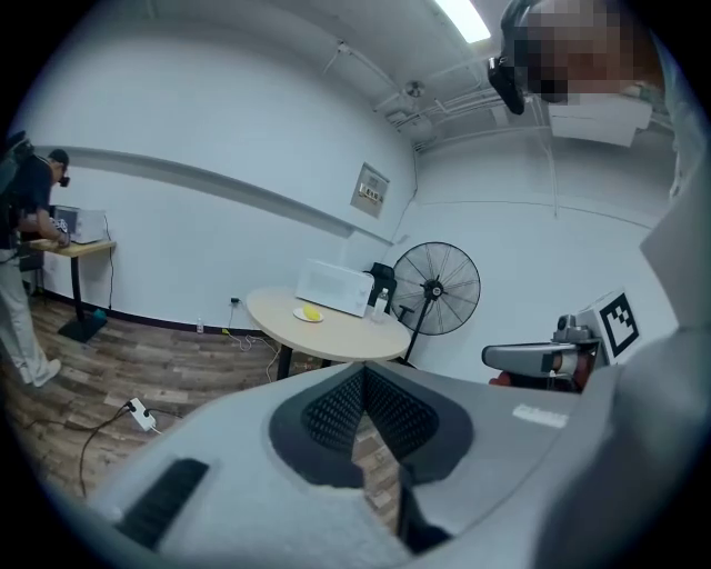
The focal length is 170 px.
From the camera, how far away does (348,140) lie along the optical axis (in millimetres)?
1543

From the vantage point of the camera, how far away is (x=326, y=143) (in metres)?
1.43

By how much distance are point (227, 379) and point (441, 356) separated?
1.99 m

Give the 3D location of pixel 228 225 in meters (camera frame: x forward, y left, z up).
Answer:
(1.277, 1.201, 0.527)

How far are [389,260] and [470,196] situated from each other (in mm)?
1313

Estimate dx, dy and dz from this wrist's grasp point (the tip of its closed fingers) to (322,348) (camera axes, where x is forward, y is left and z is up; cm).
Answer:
(46.9, 13.8, -18.8)

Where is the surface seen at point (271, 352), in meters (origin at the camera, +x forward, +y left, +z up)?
(1.489, 0.865, -0.706)

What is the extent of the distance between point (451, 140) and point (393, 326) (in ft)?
8.36

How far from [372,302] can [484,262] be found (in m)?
1.34

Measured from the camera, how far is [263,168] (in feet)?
3.94

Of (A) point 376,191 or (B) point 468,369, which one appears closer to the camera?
(B) point 468,369

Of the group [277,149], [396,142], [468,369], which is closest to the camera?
[277,149]

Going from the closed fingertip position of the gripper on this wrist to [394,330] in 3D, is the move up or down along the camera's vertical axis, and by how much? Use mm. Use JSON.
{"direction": "down", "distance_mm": 242}

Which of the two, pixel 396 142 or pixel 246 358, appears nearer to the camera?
pixel 246 358

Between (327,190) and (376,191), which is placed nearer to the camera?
(327,190)

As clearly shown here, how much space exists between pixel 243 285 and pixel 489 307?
2398mm

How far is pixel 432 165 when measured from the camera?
2.03 m

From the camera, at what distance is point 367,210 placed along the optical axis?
194.8 centimetres

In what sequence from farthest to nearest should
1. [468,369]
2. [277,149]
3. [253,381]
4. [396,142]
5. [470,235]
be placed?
[396,142] > [470,235] > [468,369] > [277,149] > [253,381]

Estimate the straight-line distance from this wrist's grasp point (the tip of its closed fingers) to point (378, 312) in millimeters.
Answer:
894

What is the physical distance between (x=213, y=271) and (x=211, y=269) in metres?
0.03

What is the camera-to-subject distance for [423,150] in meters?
2.13

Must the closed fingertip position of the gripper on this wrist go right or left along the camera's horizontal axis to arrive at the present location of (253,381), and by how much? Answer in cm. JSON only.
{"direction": "left", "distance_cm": 82.4}

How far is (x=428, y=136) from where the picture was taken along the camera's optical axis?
1.82m

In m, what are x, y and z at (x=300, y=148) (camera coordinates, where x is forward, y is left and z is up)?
(1.315, 0.558, 1.287)

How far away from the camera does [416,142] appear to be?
2.03 metres

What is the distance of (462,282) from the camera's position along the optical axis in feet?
4.19
